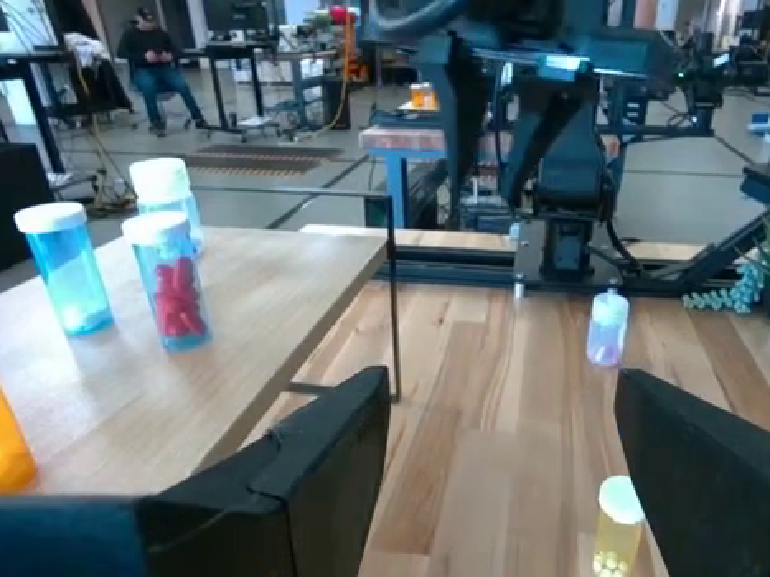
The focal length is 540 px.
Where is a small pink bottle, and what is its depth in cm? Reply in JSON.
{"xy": [605, 337], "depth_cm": 49.5}
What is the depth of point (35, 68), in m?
3.626
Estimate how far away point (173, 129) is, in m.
4.978
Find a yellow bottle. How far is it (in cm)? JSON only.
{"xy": [620, 521], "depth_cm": 27.8}
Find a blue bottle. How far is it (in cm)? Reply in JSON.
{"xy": [53, 228], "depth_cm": 24.8}
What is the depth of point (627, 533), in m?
0.284
